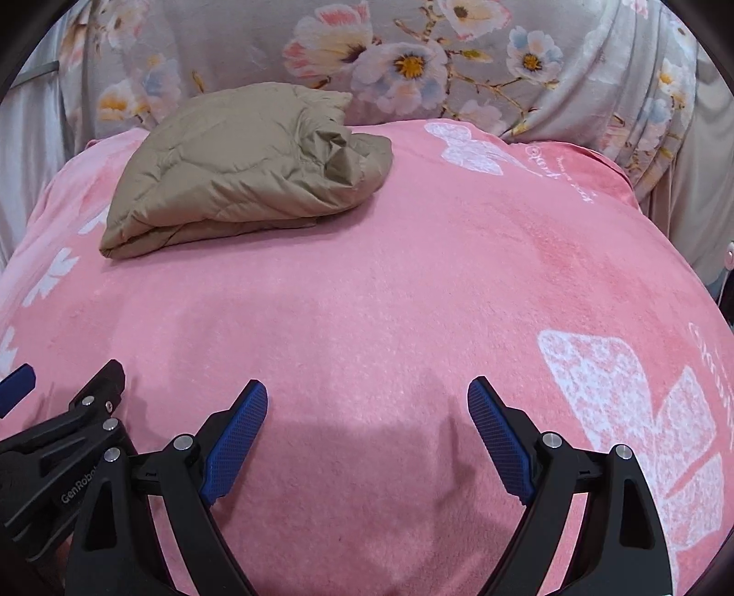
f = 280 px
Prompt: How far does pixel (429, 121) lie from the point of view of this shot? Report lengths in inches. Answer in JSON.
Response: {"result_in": 21.9}

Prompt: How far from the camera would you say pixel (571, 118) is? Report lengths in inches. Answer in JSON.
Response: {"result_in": 18.5}

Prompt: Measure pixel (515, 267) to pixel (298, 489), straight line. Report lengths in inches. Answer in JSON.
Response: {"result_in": 8.0}

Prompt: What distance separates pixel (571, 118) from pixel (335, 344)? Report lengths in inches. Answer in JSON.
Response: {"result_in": 31.8}

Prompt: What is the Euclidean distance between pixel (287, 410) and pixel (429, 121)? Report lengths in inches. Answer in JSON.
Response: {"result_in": 26.5}

